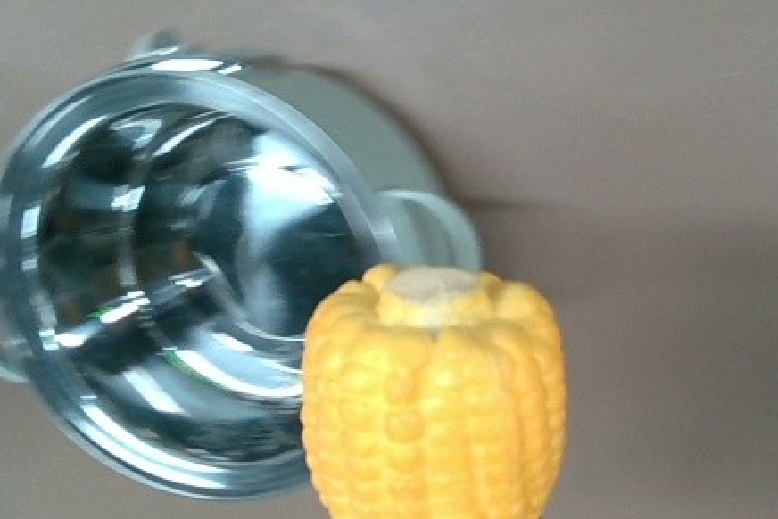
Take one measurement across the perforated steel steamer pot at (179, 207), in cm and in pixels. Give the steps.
True span ≈ 26.9 cm
Edges: (64, 429), (342, 82)
Span in pixels = √((342 - 64)² + (429 - 82)²) = 445 px
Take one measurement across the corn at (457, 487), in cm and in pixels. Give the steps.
True span ≈ 4.2 cm
Edges: (314, 487), (550, 487)
Span in pixels = 550 - 314 = 236 px
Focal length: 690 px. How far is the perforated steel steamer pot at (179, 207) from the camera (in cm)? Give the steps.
Distance from the camera = focal length × true span / span in pixels = 690 × 26.9 / 445 = 41.7 cm
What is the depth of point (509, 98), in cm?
44.3
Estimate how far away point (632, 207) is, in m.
0.450
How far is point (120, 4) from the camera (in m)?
0.464
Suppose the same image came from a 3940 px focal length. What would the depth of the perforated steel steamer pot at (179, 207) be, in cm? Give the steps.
Distance from the camera = focal length × true span / span in pixels = 3940 × 26.9 / 445 = 238.2 cm
